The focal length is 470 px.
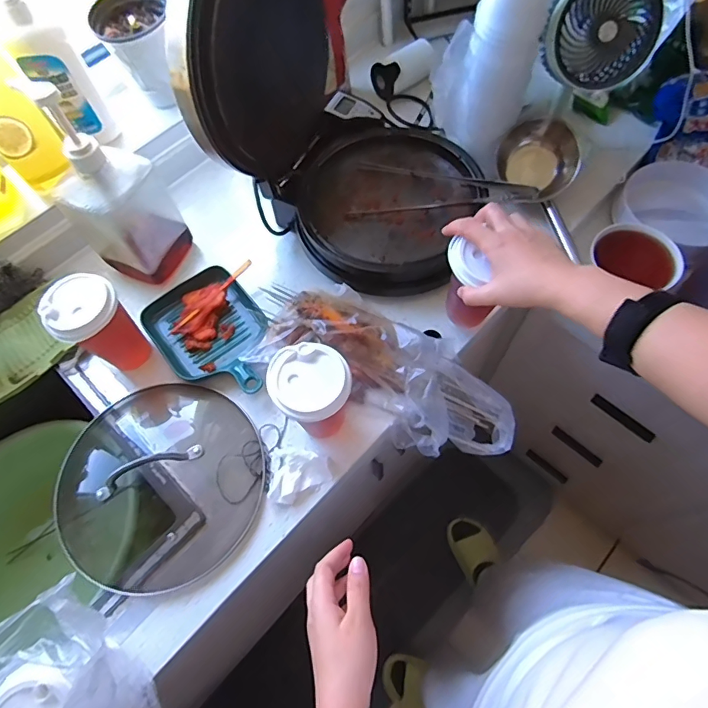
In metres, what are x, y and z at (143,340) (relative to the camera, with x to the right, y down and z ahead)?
(-0.300, -0.019, 0.664)

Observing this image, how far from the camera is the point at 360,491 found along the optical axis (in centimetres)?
131.8

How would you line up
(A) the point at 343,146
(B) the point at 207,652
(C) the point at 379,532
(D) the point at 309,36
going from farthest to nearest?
1. (C) the point at 379,532
2. (B) the point at 207,652
3. (A) the point at 343,146
4. (D) the point at 309,36

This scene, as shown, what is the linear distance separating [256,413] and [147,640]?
11.26 inches

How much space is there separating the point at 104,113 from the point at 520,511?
4.392 feet

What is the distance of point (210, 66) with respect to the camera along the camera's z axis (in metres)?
0.513

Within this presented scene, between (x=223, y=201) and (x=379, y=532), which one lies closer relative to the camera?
(x=223, y=201)

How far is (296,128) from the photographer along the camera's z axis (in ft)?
2.357

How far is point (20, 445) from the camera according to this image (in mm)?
829

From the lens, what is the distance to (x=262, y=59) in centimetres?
60.0

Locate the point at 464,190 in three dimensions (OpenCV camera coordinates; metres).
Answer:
(0.169, -0.251, 0.714)

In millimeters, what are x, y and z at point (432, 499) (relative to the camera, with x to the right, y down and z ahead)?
(229, 422, 1351)

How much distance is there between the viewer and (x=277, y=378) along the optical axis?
501mm

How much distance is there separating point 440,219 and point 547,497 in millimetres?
974

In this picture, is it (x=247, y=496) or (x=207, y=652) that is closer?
(x=247, y=496)

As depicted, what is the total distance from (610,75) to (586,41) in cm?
5.4

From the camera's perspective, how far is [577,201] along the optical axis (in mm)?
837

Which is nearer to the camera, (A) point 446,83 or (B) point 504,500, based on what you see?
(A) point 446,83

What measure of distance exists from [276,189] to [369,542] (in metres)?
0.986

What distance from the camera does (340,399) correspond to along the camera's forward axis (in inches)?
19.94

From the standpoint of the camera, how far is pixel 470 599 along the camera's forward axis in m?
1.251

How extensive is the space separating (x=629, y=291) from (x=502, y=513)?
106.2 cm

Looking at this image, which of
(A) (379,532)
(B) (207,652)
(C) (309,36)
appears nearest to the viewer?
(C) (309,36)
